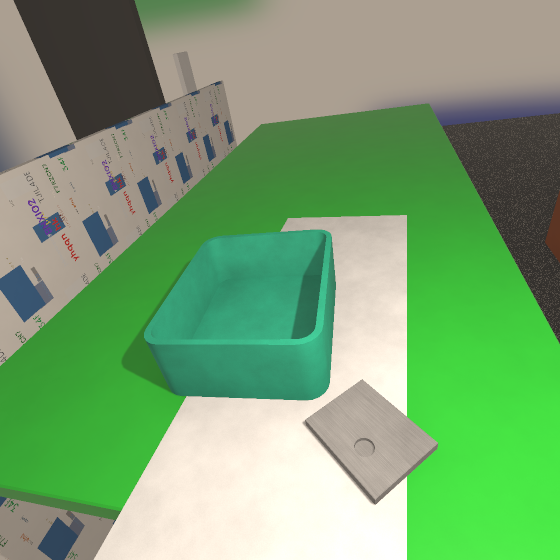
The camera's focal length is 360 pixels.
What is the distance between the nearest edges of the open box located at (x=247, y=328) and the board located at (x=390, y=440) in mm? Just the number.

18

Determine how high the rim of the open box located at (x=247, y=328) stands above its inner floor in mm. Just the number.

76

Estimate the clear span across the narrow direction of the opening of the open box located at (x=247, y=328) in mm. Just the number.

180

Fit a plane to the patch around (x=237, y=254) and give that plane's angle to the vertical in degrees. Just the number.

0

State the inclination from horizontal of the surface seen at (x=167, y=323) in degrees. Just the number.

90

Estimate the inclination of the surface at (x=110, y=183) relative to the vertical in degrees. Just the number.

0

